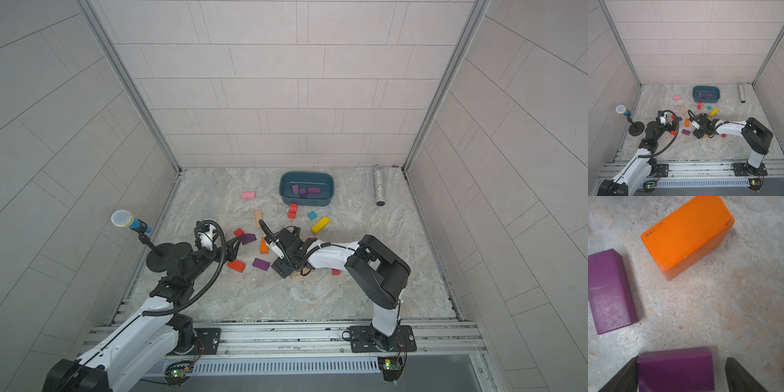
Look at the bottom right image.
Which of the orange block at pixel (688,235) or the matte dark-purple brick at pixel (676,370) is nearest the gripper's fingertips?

the matte dark-purple brick

